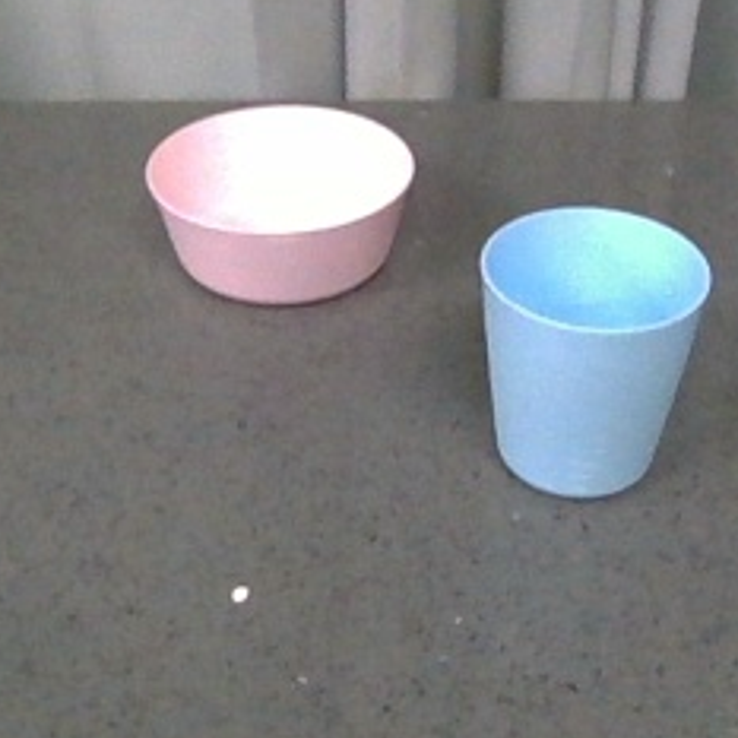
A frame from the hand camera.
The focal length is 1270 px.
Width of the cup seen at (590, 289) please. 6.7 centimeters
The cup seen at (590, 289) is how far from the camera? 47.3 centimeters
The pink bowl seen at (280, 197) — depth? 63.9 centimeters
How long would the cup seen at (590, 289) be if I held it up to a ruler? 10.6 centimeters
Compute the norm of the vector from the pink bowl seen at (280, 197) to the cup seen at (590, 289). 21.4 centimeters
